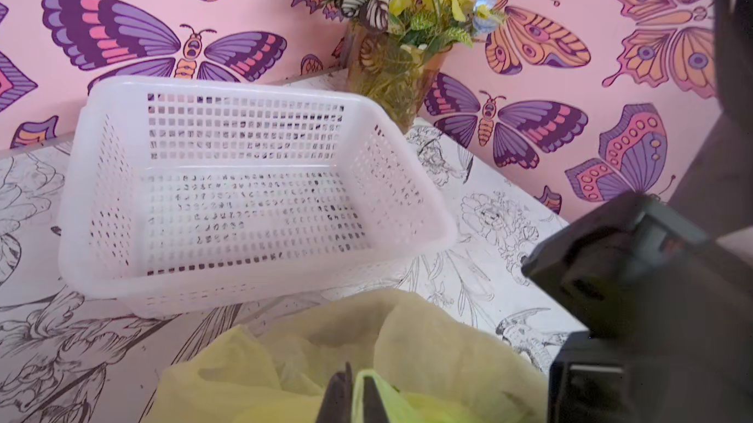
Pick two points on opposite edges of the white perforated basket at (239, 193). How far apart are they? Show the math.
Real size ≈ 35.4 cm
Edges: (63, 190), (453, 221)
Apparent size = √((453 - 63)² + (221 - 190)²) = 391 px
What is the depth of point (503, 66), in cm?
67.5
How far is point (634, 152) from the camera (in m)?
0.595
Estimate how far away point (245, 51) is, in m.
0.641
